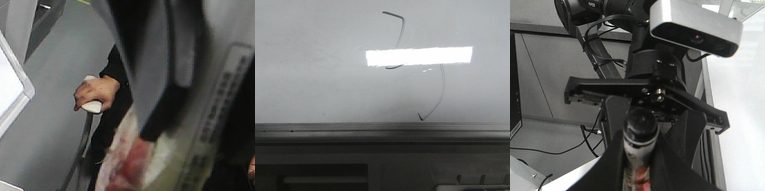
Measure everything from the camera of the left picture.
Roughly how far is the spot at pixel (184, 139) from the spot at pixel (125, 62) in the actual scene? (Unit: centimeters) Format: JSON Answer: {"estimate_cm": 2.8}
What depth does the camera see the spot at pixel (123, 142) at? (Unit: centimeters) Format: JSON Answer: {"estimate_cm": 10.0}
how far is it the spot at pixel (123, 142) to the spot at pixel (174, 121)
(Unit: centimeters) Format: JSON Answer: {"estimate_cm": 1.9}
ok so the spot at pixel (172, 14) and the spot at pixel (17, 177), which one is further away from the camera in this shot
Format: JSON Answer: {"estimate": "spot at pixel (17, 177)"}
